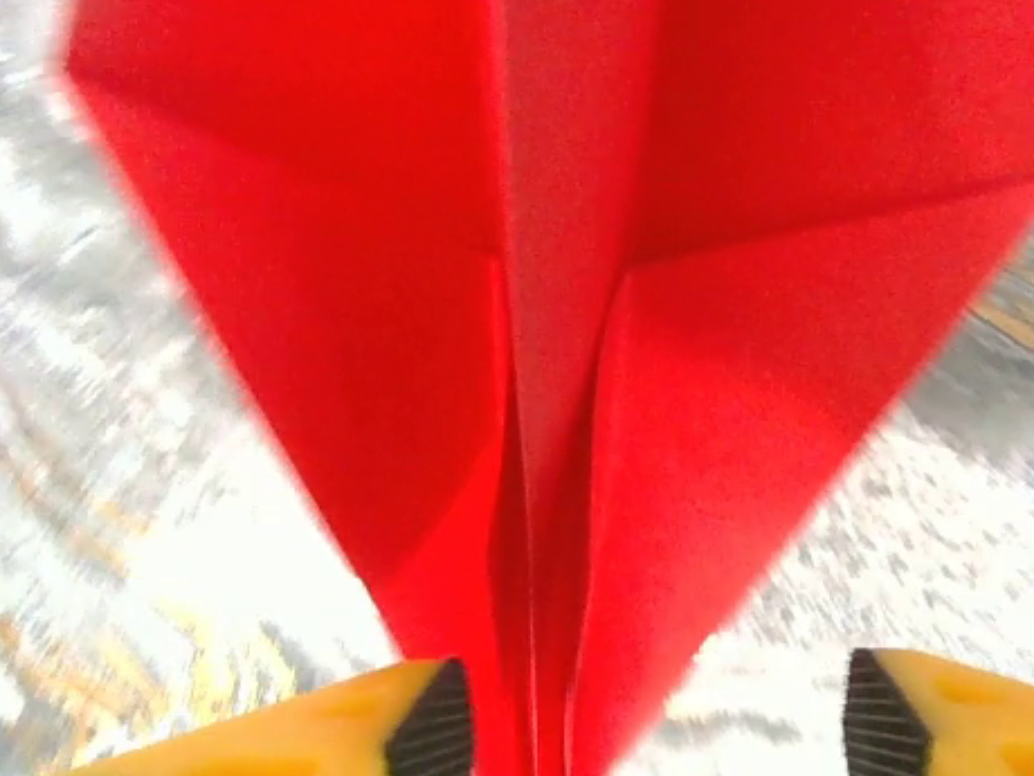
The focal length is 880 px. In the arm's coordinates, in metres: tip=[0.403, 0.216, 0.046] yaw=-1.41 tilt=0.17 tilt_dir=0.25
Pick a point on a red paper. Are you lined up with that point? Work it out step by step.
Red paper: pixel (578, 160)
Spot straight below the gripper: (658, 627)
Offset right in the picture ≈ -0.008 m
Offset up in the picture ≈ 0.055 m
Picture right, in the arm's axes = (cos(yaw), sin(yaw)) = (cos(-1.41), sin(-1.41)) = (0.160, -0.987)
Picture up, in the arm's axes = (-sin(yaw), cos(yaw)) = (0.987, 0.160)
Move = offset right × picture right + offset up × picture up = -0.008 × (0.160, -0.987) + 0.055 × (0.987, 0.160) = (0.053, 0.017) m
New position = tip + move = (0.403, 0.216) + (0.053, 0.017) = (0.456, 0.233) m
Distance to move = √(0.053² + 0.017²) = 0.056 m
Lined up (within 0.02 m)? 0.056 ≥ 0.02, so no
